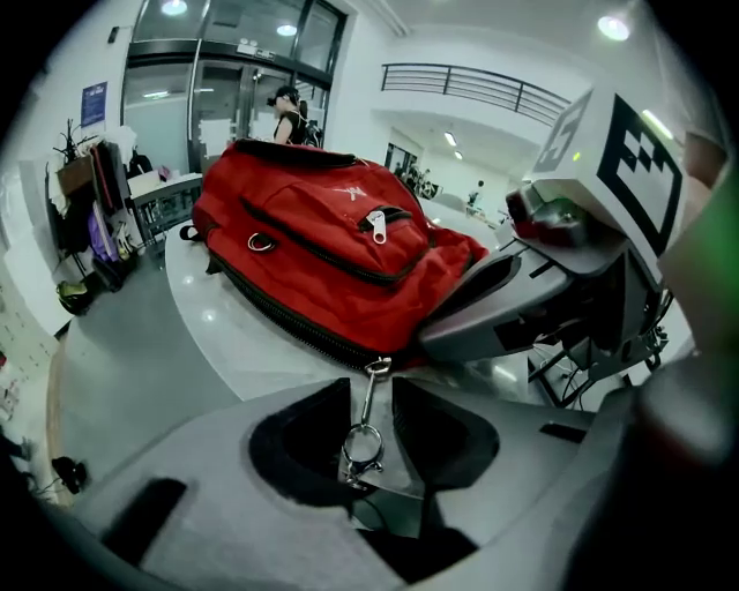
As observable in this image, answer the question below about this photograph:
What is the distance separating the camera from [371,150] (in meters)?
3.83

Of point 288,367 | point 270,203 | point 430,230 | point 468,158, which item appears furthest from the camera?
point 468,158

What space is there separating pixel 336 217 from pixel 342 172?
5.38 inches

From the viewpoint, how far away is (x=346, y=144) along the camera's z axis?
3151 millimetres

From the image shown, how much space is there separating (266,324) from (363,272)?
0.10 meters

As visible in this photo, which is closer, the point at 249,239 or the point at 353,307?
the point at 353,307

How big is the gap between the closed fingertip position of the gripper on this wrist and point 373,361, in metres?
0.01

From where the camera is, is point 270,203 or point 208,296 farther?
point 270,203

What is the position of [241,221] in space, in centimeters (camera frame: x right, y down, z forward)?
(-15.2, -8.8, 17.1)

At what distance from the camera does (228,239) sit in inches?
5.88

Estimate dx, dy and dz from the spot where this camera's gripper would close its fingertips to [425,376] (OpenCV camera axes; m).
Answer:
(0.035, 0.011, 0.016)

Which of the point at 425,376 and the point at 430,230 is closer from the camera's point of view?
the point at 425,376

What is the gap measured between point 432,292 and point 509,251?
7.7 centimetres

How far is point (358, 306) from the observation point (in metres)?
0.14

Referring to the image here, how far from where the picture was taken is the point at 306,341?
112mm

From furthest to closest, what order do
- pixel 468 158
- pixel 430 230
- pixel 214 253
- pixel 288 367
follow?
1. pixel 468 158
2. pixel 430 230
3. pixel 214 253
4. pixel 288 367

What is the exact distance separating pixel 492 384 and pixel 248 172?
0.34 metres

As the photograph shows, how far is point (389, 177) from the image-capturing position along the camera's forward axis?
10.44 inches

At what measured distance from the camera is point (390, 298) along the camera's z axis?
14.2 centimetres

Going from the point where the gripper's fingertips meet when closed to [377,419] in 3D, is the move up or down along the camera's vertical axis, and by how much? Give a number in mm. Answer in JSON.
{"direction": "down", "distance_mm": 28}

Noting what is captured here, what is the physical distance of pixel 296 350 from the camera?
0.12 m

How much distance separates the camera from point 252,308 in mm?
140

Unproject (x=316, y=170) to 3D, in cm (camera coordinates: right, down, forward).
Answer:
(-7.6, -17.9, 21.3)

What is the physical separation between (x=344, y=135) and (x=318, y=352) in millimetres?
4505

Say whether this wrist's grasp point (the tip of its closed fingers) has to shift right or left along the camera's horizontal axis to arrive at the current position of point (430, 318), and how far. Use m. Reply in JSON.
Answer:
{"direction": "right", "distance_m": 0.038}

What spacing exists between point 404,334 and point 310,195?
0.17m

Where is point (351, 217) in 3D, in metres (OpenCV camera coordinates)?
(-0.019, -0.079, 0.169)
